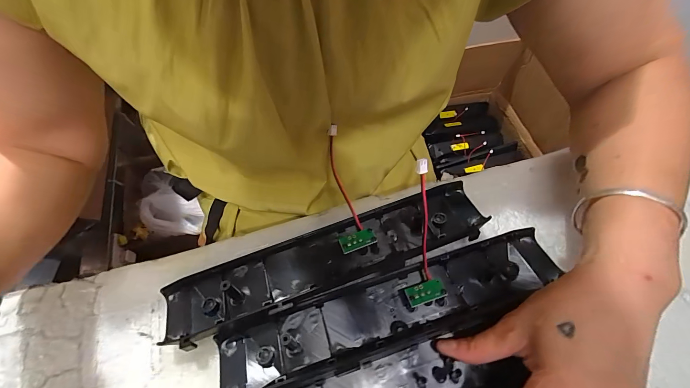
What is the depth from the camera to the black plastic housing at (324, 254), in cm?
25.3
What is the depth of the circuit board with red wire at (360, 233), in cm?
26.8
